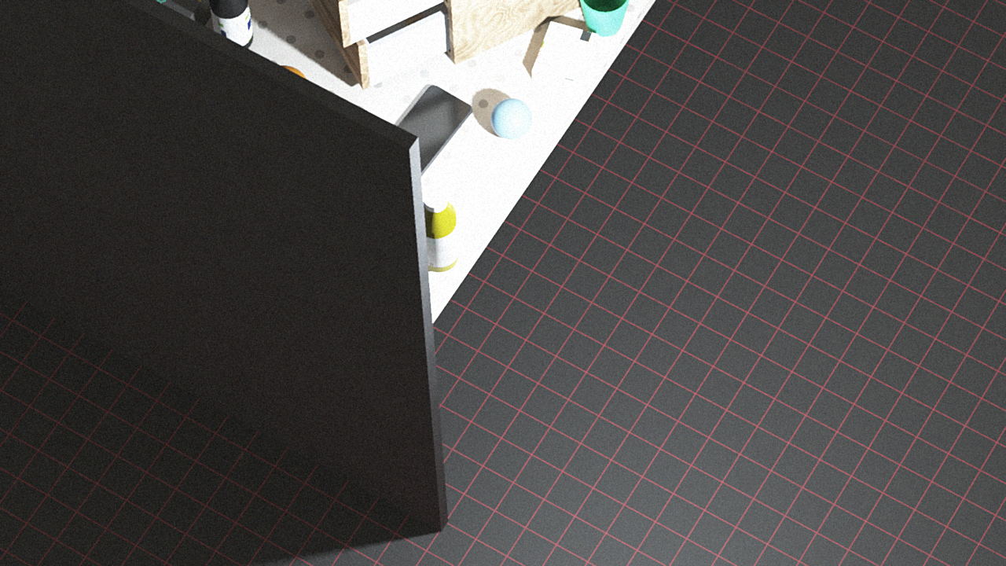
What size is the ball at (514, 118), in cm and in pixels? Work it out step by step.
True size ≈ 5.6 cm
Endpoints: (490, 118), (532, 118)
Size in pixels = 532 − 490 = 42 px
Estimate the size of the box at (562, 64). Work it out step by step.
True size ≈ 8.9 cm
Endpoints: (554, 87), (576, 28)
Size in pixels = √((576 − 554)² + (87 − 28)²) = 63 px
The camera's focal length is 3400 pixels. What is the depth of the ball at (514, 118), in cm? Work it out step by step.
Depth = focal length × true size ÷ size in pixels = 3400 × 5.6 ÷ 42 = 453.3 cm
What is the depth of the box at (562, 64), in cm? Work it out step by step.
Depth = focal length × true size ÷ size in pixels = 3400 × 8.9 ÷ 63 = 480.3 cm
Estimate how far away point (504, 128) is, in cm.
455.1
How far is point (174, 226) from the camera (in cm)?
462.7
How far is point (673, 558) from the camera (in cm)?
499.1
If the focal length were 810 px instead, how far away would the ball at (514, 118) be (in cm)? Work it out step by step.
Depth = focal length × true size ÷ size in pixels = 810 × 5.6 ÷ 42 = 108.0 cm
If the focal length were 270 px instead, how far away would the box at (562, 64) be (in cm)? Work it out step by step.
Depth = focal length × true size ÷ size in pixels = 270 × 8.9 ÷ 63 = 38.1 cm
